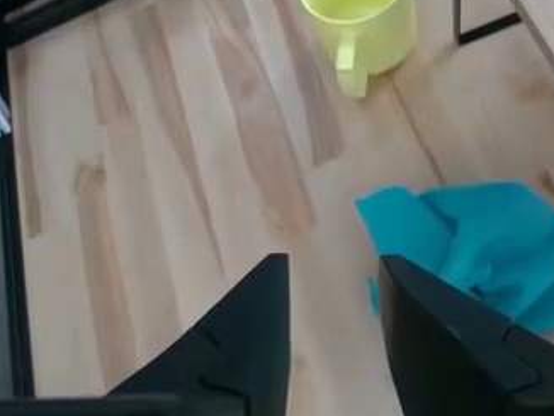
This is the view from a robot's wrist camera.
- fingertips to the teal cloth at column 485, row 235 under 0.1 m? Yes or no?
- no
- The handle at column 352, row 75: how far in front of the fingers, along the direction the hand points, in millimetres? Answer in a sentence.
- The remaining forward travel before the fingers are even with the handle at column 352, row 75 is 336 mm.
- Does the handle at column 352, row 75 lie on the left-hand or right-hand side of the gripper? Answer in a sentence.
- To center on the handle at column 352, row 75, the arm must translate right.
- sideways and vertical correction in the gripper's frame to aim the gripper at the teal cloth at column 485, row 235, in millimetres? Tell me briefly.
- It's 107 mm right and 96 mm down.
